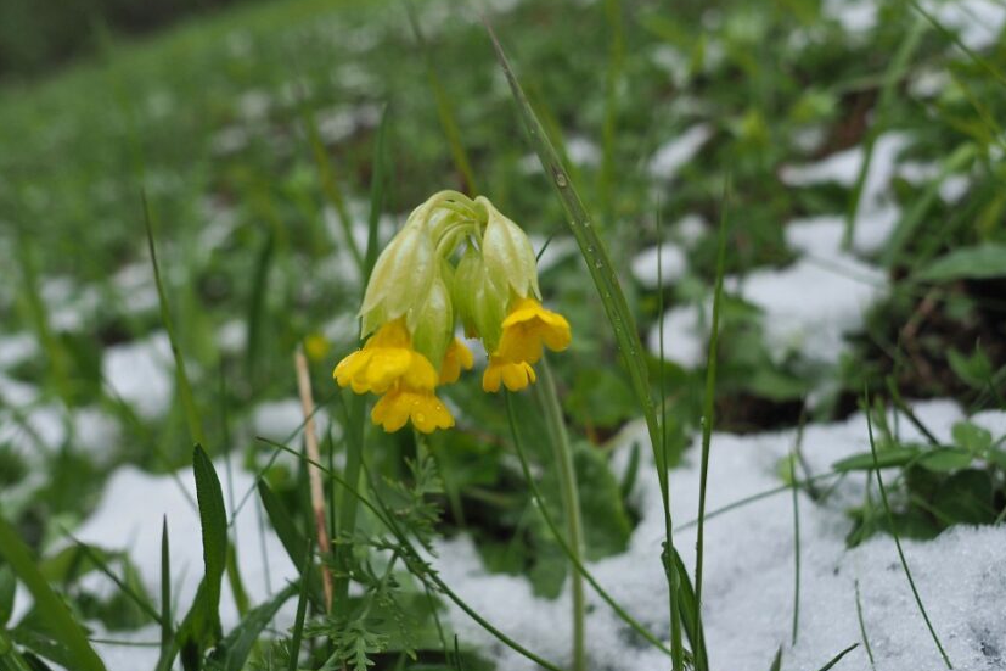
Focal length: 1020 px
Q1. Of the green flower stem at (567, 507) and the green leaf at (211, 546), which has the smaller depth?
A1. The green leaf.

